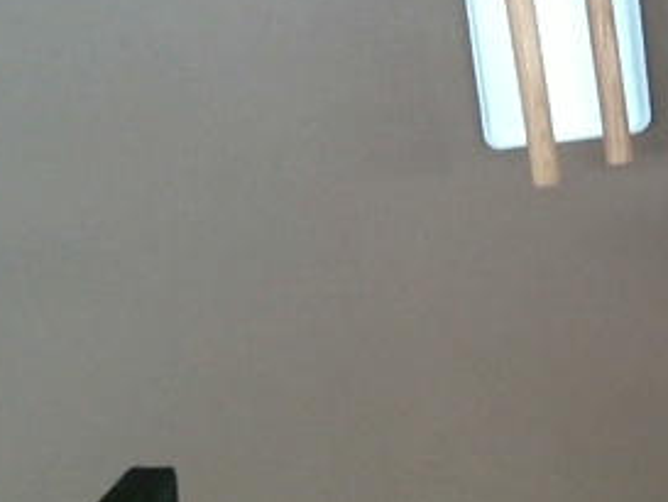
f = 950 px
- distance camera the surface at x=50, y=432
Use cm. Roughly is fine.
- 74 centimeters.
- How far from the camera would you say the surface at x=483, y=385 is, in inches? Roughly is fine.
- 26 inches.
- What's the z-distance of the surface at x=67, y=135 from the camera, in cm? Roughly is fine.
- 67 centimeters.
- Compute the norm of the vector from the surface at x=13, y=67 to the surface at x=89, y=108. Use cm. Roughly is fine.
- 6 centimeters.
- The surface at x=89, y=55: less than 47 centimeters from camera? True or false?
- False.
